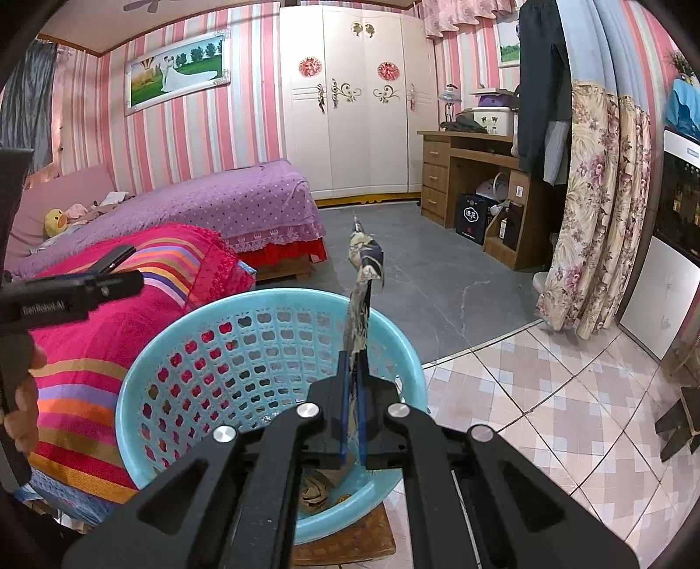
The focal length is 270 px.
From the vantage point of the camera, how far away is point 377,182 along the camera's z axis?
2550 millimetres

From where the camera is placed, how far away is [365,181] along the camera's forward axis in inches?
99.04

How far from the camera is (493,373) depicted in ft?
2.52

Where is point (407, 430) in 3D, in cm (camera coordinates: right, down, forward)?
(1.6, 4.1, 6.8)

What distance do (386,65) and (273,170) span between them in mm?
1696

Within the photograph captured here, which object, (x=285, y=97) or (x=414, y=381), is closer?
(x=414, y=381)

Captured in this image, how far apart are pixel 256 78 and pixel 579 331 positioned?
3.42 meters

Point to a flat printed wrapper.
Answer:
[360, 280]

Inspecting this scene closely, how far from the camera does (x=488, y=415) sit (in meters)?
0.64

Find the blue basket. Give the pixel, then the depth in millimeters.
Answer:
(145,385), 180 millimeters

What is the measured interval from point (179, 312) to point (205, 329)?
130 millimetres

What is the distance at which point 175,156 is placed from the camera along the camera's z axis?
7.545ft

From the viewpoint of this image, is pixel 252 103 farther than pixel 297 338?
Yes

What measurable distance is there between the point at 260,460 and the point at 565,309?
3.573 ft

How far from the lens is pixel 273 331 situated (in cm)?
30.0

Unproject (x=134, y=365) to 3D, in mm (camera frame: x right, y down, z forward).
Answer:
(-195, 70, 178)

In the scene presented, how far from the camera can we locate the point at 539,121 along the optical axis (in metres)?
0.79

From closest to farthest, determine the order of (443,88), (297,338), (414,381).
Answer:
(414,381) < (297,338) < (443,88)

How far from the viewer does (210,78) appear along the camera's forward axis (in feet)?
6.45
